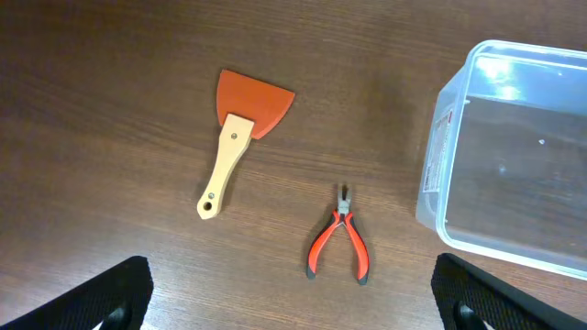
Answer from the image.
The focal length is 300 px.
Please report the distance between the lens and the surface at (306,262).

Approximately 0.352 m.

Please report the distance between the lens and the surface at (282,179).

Approximately 0.363 m.

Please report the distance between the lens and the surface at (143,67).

Approximately 0.393 m.

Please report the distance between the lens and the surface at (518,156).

Approximately 0.342 m.

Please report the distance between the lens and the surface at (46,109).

Approximately 0.400 m.

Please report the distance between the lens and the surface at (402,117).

Approximately 0.358 m.

